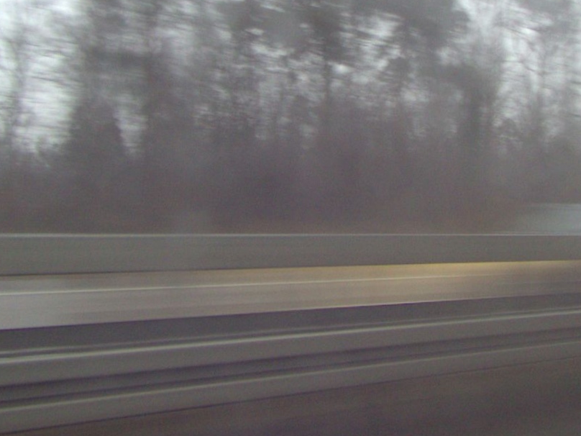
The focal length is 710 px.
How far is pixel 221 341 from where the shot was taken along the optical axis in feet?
11.6

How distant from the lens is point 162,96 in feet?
110

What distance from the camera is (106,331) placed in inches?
160

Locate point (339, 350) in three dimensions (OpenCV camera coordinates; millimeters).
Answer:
(275, 700, 3919)

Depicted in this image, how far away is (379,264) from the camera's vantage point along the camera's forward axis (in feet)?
13.9

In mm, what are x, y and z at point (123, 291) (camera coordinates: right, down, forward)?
(-828, 349, 3546)

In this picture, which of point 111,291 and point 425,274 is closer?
point 111,291

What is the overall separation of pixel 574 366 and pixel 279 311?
277cm

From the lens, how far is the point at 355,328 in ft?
13.0

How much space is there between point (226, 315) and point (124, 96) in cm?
2991

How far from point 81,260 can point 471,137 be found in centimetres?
6862

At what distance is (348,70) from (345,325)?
42.2 meters

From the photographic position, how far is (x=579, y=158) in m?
46.2

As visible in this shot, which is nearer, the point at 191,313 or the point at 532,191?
the point at 191,313

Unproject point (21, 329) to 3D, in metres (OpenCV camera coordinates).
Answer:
(-1.45, 0.57, 3.86)

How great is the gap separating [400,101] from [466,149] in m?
30.7

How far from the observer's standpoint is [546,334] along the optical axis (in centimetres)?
471

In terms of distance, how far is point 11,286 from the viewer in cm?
337

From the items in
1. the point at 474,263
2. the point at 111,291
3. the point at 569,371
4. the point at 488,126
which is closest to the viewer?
the point at 111,291

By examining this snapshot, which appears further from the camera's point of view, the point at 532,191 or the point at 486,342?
the point at 532,191

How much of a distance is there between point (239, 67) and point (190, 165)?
2340 centimetres

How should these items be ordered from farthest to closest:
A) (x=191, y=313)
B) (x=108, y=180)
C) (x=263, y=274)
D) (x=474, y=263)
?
(x=108, y=180) → (x=474, y=263) → (x=191, y=313) → (x=263, y=274)

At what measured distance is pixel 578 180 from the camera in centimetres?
4665
